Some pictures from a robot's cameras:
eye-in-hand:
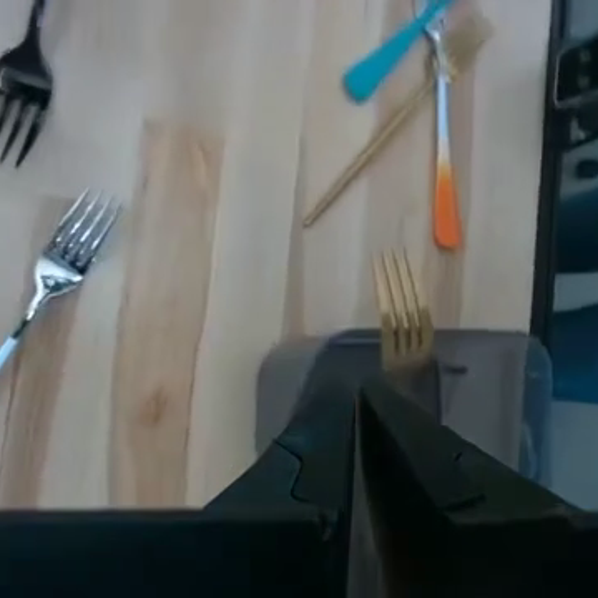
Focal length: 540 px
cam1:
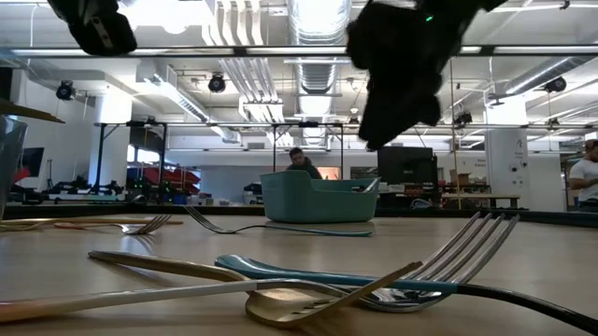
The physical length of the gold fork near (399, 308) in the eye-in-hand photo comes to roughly 5.3 cm.
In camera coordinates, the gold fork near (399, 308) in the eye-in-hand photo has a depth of 23.5 cm.
